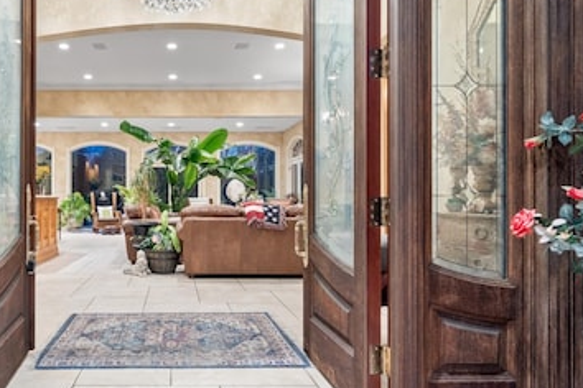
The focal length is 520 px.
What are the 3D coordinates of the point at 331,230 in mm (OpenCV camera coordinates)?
(181, 179, 2579)

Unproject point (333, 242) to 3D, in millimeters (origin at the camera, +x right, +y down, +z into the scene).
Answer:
(186, 231, 2539)

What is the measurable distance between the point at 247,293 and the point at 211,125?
9.11 meters

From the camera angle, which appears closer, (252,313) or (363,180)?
(363,180)

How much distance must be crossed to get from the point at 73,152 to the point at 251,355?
41.8 feet

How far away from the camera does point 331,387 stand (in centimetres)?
252

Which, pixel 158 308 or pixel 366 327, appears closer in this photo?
pixel 366 327

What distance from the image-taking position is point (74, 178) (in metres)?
14.1

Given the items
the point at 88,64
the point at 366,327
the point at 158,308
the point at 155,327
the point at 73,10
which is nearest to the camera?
the point at 366,327

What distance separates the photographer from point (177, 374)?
8.60ft

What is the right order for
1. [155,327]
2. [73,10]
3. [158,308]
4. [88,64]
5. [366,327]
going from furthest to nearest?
[88,64] > [73,10] > [158,308] > [155,327] > [366,327]

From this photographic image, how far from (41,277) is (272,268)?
103 inches

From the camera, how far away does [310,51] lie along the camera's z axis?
2.90 metres

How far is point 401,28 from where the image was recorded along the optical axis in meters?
1.92

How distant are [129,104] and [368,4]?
918 cm

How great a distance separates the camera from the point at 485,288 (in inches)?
78.0

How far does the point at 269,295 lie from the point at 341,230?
8.39 feet

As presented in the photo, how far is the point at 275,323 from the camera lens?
379 cm

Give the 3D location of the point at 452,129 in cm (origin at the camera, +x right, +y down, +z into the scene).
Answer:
(58, -24, 206)

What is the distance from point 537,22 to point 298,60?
23.0ft

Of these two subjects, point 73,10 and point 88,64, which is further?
point 88,64

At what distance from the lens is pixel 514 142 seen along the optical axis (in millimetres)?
1974

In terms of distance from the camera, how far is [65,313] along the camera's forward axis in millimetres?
3851
